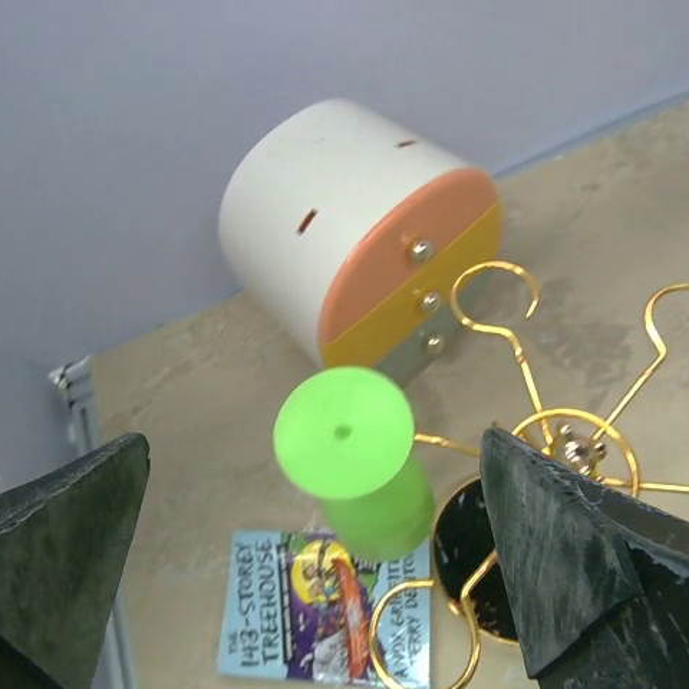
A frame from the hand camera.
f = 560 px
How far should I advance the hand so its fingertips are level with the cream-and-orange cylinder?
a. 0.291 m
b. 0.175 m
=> a
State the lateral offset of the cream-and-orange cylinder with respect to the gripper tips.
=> right 0.019 m
